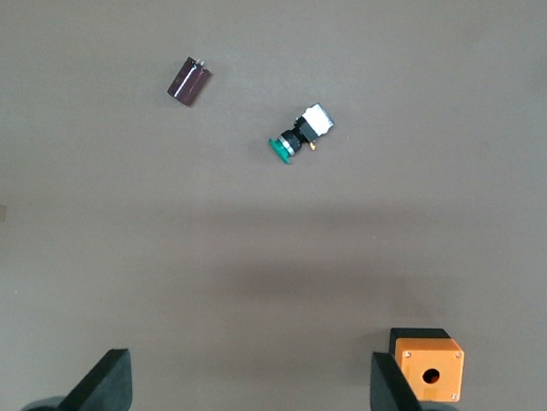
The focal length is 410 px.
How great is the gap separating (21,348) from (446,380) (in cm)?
58.7

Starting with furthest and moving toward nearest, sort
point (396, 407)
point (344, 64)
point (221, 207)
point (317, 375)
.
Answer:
point (317, 375)
point (221, 207)
point (344, 64)
point (396, 407)

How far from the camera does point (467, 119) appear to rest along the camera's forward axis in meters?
0.51

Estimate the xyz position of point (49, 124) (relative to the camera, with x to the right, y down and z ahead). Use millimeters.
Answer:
(-290, -105, 532)

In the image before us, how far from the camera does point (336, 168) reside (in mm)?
529

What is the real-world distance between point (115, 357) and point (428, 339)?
49.0cm

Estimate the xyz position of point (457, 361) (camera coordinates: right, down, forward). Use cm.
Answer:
(23.1, 19.6, 50.2)

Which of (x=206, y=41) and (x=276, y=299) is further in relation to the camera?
(x=276, y=299)

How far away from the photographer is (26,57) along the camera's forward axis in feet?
1.70

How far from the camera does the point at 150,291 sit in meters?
0.56

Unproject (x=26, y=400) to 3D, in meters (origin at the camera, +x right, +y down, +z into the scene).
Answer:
(-0.364, 0.289, 0.601)

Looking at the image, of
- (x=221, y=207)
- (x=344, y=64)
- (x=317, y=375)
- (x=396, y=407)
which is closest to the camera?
(x=396, y=407)

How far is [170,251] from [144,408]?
0.24 metres

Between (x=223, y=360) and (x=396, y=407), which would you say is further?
(x=223, y=360)

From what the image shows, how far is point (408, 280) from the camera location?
551 millimetres

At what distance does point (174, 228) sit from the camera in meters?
0.55

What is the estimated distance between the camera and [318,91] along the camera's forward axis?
1.685 feet

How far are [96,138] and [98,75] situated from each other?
79 mm

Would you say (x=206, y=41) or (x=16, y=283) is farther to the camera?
(x=16, y=283)

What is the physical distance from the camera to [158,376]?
0.59 metres

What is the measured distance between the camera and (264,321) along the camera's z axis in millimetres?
568

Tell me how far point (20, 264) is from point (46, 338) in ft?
0.37

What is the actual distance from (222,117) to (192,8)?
0.14 m
